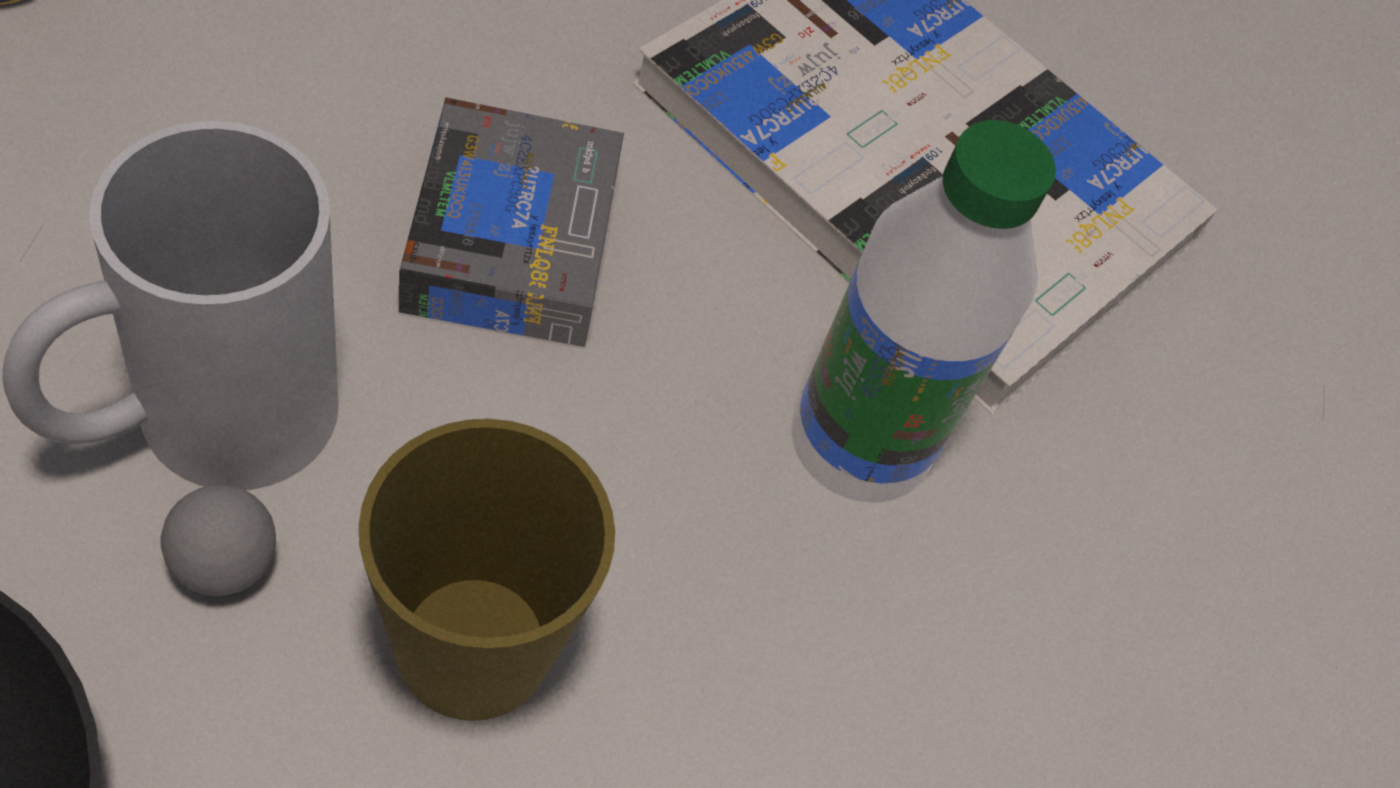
From the viewpoint of this photo, the ball near (218,540) is 48.7cm away.
The mug near (204,354) is at a depth of 46.2cm.
Depth comparison of the book near (892,127) and the point at (593,499): the farther is the book near (892,127).
Seen from the camera, the point at (1073,72) lies further off than the point at (109,470) by about 18.0cm.
Measured in 3D, the distance from the ball near (218,540) to the book near (892,127) is 31.7cm.
Between the cup near (483,560) and the point at (1090,17), the one lying at greater depth is the point at (1090,17).
Taking depth into account, the mug near (204,354) and the point at (1073,72) are 42.3cm apart.
